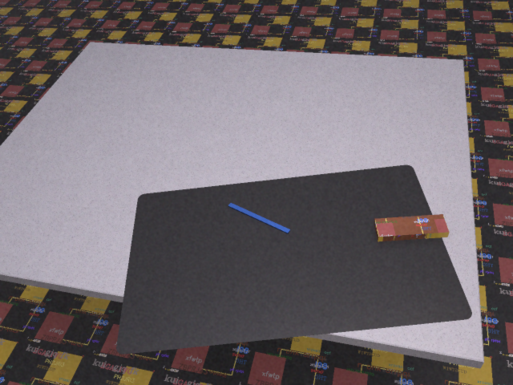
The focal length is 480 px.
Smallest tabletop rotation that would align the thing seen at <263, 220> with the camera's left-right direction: 34 deg
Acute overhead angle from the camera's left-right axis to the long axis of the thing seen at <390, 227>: 1 deg
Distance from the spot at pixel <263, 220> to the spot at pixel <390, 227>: 10 in
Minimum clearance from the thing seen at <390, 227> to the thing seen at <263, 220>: 7 in
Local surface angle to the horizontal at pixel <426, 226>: 0 deg
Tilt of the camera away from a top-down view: 43 deg
